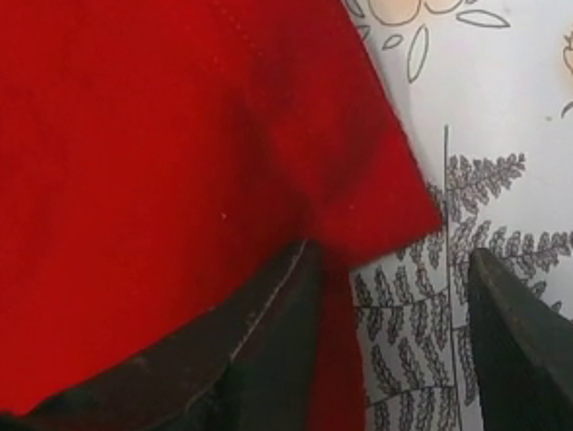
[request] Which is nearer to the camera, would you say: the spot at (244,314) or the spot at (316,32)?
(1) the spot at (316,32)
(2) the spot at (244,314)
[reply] 2
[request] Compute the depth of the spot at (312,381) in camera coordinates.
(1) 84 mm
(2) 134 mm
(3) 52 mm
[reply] 2
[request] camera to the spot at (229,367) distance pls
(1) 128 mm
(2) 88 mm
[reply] 2
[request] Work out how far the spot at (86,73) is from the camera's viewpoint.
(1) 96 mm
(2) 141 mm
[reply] 2
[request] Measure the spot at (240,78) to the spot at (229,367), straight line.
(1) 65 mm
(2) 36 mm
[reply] 1
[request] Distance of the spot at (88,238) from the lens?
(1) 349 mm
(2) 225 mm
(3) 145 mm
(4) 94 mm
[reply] 3
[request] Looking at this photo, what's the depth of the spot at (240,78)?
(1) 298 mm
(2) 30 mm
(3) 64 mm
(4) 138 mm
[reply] 4
